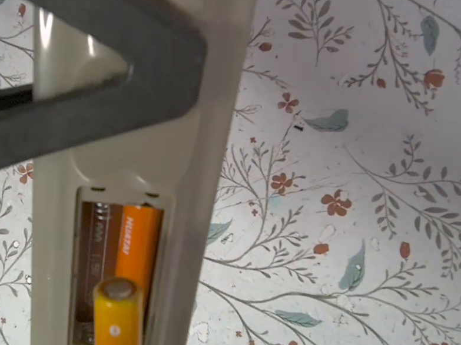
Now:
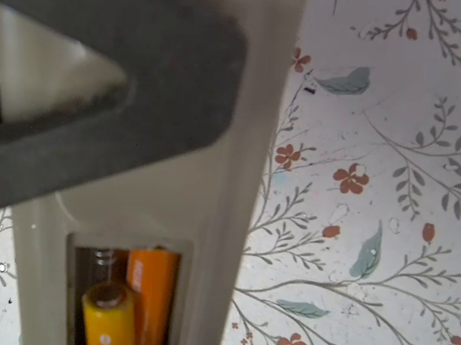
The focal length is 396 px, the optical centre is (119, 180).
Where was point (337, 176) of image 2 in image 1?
[324, 200]
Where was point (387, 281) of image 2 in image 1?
[372, 293]
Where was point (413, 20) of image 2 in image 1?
[382, 72]
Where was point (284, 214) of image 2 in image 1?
[279, 233]
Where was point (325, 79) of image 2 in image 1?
[311, 119]
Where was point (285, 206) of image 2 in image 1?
[280, 226]
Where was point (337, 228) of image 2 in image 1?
[326, 246]
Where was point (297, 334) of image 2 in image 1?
[294, 342]
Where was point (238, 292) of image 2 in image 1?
[241, 303]
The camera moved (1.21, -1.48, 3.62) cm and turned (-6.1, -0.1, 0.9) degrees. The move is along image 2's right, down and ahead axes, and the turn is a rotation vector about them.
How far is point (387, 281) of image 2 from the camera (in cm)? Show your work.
Match in image 1: (372, 293)
Lens distortion: small, but non-square pixels can throw off triangulation
Depth ≈ 22.0 cm
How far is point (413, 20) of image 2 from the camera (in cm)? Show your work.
Match in image 1: (382, 72)
Lens distortion: small, but non-square pixels can throw off triangulation
Depth ≈ 20.9 cm
